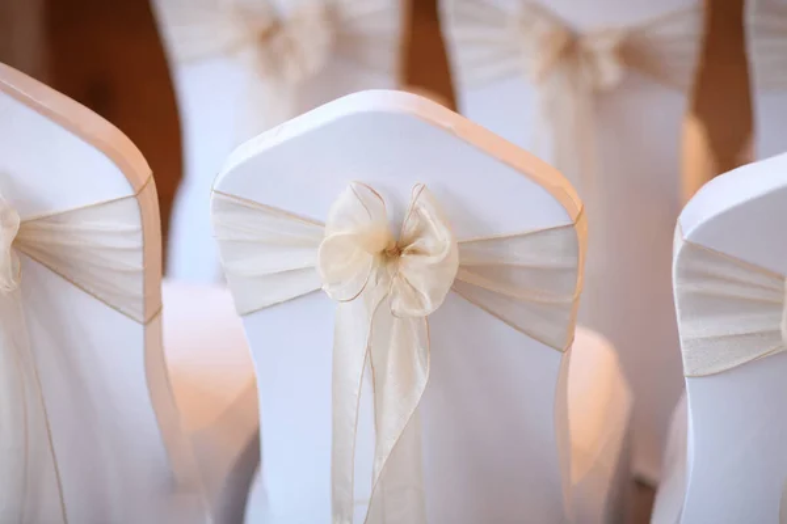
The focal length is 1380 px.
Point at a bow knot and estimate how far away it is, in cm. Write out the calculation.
Pixel: (386, 256)
Edges: (325, 231), (455, 275)
Apparent size = sqrt((455 - 325)^2 + (275 - 231)^2) = 137 px
Physical size ≈ 15.5 cm
Depth = focal length * physical size / apparent size = 1380 * 15.5 / 137 = 156.1 cm
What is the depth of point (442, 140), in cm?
149.9
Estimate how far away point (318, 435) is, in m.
1.76
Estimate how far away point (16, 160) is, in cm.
164.4
